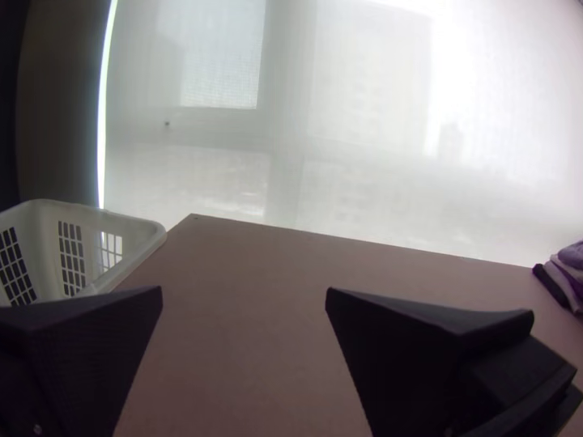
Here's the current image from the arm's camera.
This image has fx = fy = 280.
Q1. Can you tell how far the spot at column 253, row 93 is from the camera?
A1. Somewhere near 61.2 cm.

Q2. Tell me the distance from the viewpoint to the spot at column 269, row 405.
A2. Close to 18.1 cm.

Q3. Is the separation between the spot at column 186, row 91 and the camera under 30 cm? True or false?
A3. False.

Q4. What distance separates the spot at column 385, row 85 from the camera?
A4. Roughly 59.0 cm from the viewpoint.

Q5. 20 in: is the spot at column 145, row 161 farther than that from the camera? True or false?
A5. True.

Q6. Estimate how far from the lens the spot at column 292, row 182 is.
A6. Close to 67.1 cm.

